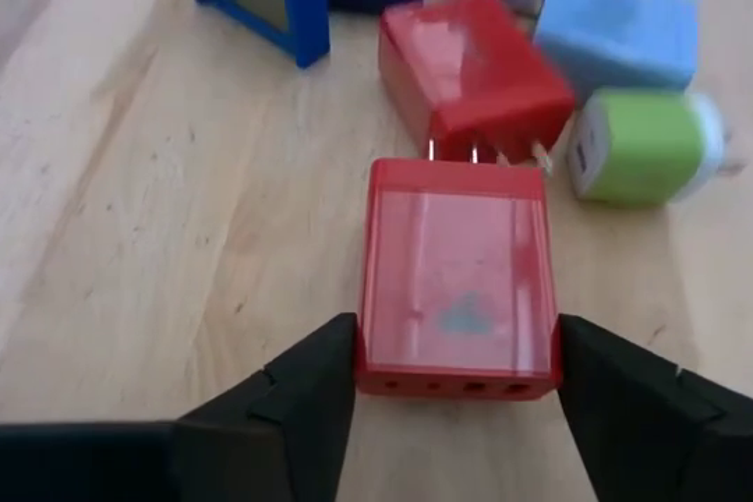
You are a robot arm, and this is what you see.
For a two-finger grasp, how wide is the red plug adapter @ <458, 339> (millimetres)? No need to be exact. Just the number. 41
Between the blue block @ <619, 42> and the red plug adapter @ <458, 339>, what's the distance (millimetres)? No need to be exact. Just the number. 122
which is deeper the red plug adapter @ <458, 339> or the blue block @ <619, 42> blue block
